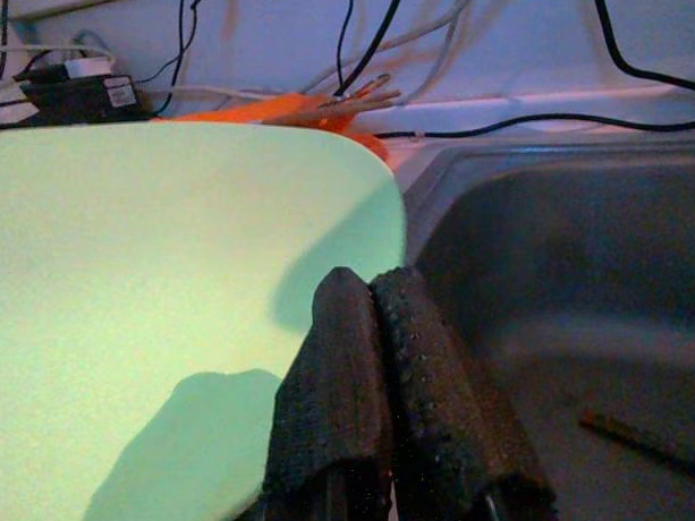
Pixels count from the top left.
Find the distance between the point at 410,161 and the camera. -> 42.7 centimeters
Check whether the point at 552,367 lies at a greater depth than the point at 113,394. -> Yes
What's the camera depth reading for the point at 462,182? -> 36.5 centimeters
